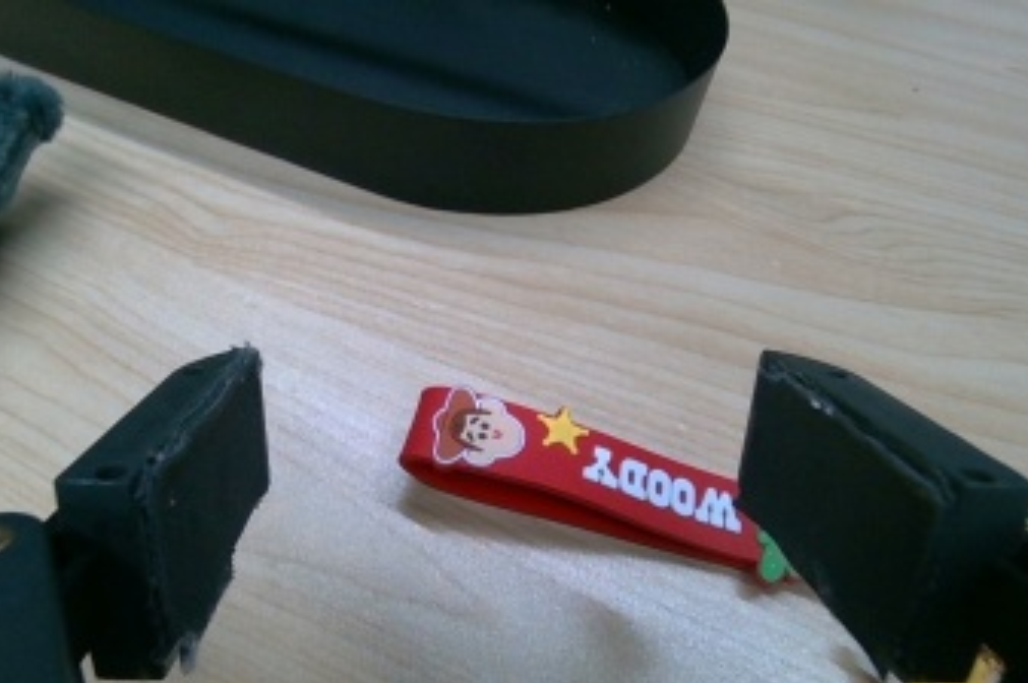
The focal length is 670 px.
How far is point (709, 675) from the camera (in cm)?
11.5
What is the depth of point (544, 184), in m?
0.180
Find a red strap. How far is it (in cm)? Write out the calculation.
Pixel: (498, 452)
Edge pixels: (588, 528), (612, 439)
Span in pixels = sqrt((612 - 588)^2 + (528 - 439)^2) = 92 px
Real span: about 1.8 cm
Distance from the camera = focal length * real span / span in pixels = 670 * 1.8 / 92 = 13.1 cm
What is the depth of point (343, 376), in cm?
15.0
